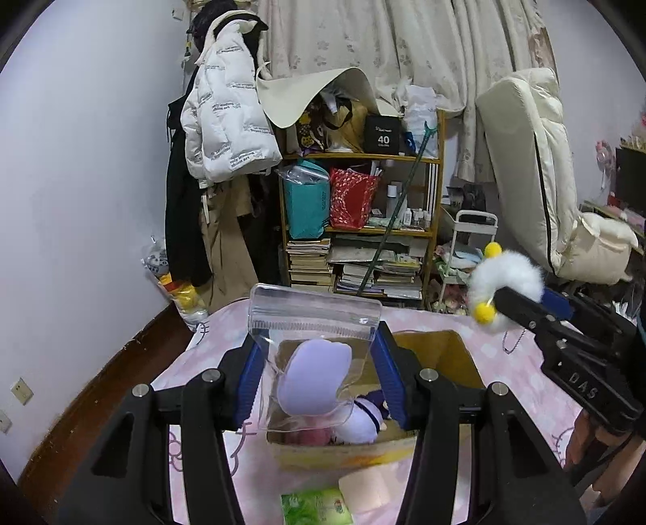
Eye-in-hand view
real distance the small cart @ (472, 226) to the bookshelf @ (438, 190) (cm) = 21.2
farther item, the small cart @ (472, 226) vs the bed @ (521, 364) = small cart
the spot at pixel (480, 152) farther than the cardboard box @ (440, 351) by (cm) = 61.1
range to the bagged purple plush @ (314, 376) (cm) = 10.2
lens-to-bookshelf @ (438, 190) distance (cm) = 91.2
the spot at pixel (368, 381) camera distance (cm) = 34.8
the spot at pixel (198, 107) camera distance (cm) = 64.3
